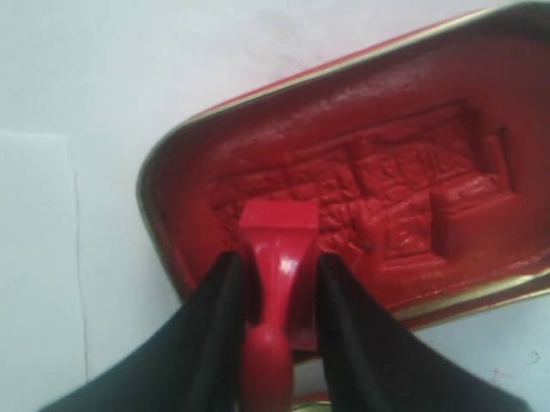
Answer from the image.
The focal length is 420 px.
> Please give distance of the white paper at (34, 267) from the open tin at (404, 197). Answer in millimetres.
Approximately 125 millimetres.
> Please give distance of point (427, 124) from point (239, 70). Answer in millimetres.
Approximately 56 millimetres.
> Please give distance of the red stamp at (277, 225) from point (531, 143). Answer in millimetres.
Approximately 77 millimetres.
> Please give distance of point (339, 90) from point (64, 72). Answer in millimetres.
Approximately 81 millimetres.
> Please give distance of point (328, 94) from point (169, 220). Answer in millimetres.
Approximately 59 millimetres.
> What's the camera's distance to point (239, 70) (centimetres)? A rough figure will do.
Point (239, 70) sits about 12 centimetres away.
